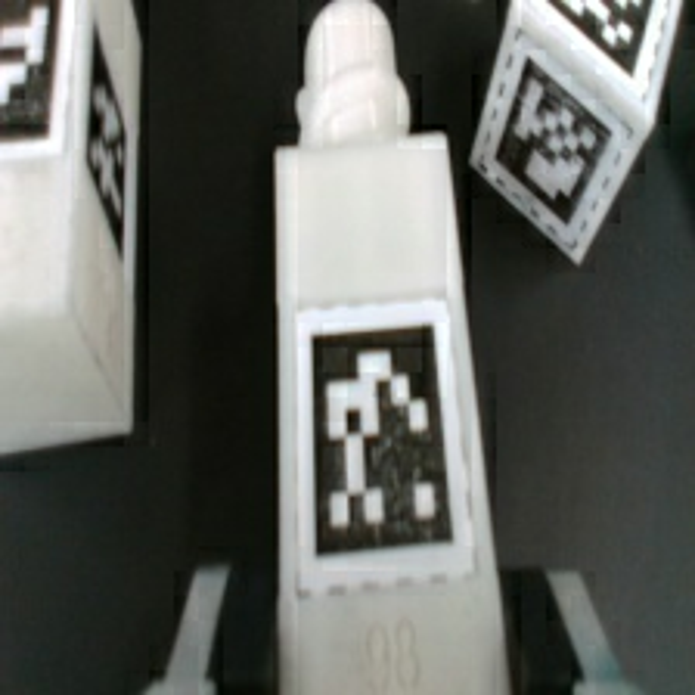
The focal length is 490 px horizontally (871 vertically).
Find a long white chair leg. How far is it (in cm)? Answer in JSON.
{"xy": [373, 280], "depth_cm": 8.0}
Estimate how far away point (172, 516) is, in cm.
9.7
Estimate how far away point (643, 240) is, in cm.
13.1
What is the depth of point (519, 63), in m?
0.11
